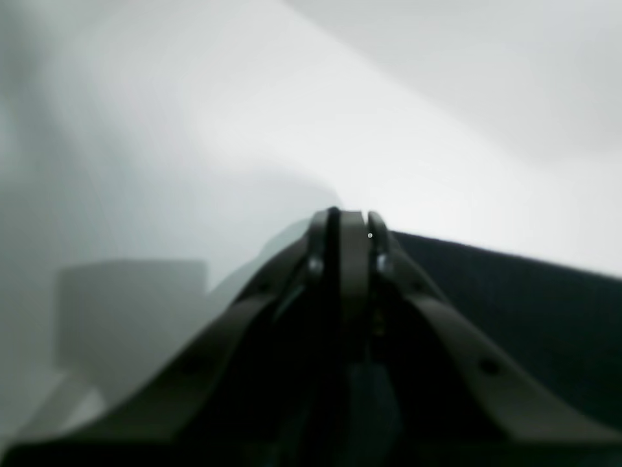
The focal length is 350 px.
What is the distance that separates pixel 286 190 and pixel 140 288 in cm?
6.0

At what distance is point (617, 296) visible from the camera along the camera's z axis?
0.122 m

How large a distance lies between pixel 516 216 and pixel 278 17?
0.112 metres

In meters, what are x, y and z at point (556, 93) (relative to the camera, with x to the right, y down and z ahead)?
(0.090, -0.051, 0.121)

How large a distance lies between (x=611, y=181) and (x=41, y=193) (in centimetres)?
20.3

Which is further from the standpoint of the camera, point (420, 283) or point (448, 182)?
point (448, 182)

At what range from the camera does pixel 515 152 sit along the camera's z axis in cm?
12.1

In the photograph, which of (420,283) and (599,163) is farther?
(599,163)

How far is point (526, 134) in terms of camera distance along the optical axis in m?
0.121

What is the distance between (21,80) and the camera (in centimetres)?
13.1

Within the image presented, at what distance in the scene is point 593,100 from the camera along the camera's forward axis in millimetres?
121

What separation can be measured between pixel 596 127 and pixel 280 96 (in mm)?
116

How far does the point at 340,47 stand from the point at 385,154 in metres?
0.042

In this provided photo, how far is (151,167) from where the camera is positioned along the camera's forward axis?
12.6 cm

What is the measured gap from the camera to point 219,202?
12.4cm

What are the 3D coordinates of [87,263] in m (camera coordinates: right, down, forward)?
(-0.075, 0.010, 0.126)

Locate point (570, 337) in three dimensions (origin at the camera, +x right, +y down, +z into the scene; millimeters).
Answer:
(97, 39, 122)

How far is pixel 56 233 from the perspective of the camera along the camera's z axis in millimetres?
128

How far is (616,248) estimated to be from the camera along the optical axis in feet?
0.393

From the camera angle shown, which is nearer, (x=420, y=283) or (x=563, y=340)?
(x=420, y=283)

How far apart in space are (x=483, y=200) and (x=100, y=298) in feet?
0.451
